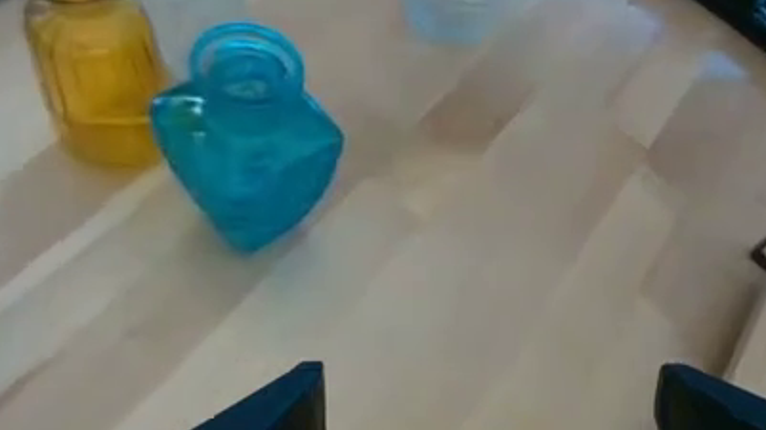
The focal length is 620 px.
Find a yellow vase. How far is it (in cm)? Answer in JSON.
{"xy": [104, 75], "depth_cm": 29.9}
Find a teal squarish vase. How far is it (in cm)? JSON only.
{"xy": [247, 132], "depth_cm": 27.0}
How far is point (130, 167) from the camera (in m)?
0.359
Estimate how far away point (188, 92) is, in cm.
27.1
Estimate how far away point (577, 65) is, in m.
0.490
